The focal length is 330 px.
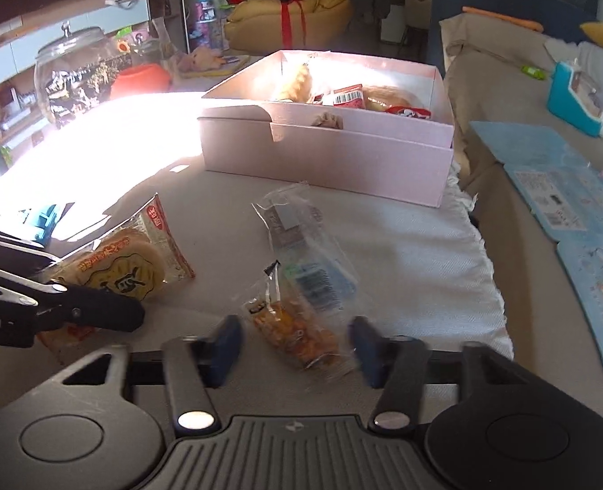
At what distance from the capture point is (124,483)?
0.114 ft

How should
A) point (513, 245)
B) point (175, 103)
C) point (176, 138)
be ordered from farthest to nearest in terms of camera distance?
point (175, 103) > point (513, 245) > point (176, 138)

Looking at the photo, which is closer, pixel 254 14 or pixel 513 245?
pixel 513 245

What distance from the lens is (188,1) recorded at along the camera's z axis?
2339 mm

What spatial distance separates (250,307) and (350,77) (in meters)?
0.316

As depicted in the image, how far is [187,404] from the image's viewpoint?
60 millimetres

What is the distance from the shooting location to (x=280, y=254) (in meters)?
0.204

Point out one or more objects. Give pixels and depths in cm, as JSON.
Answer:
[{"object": "grey cloth", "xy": [401, 256], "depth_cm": 20.2}]

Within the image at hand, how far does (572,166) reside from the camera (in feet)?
1.504

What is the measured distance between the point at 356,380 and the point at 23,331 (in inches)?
5.73

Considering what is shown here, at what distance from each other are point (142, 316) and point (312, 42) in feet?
6.186

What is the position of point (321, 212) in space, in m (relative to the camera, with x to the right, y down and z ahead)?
(0.014, -0.023, 0.235)

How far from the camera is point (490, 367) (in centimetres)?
7.3

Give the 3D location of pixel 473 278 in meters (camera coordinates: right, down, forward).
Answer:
(0.107, 0.021, 0.187)

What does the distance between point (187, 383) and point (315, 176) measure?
0.205 m

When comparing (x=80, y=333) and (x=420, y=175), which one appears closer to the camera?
(x=80, y=333)

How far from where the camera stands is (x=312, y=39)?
1603mm

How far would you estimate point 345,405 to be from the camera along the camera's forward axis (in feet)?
0.452
